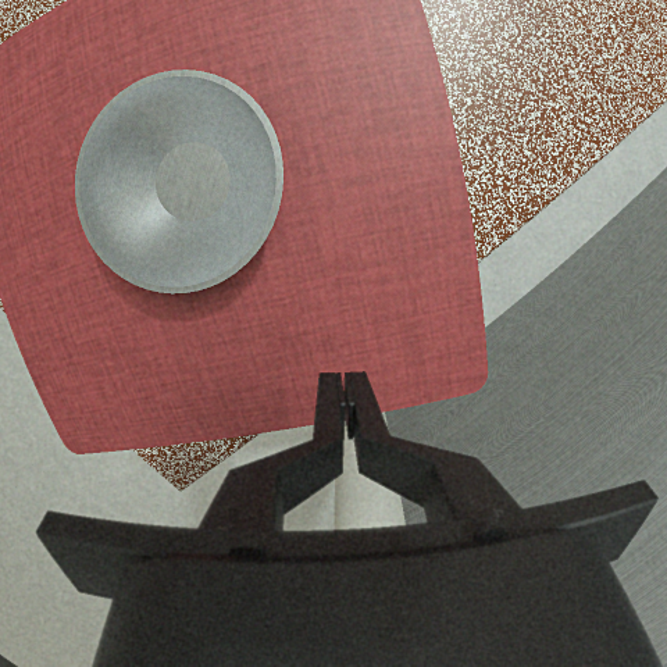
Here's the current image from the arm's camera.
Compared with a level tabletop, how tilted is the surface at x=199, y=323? around 0 deg
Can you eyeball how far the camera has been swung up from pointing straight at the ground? around 20 deg
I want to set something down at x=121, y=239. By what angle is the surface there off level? around 50 deg
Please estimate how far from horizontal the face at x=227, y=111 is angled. around 48 deg
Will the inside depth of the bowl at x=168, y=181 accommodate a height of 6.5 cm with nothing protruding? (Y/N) N
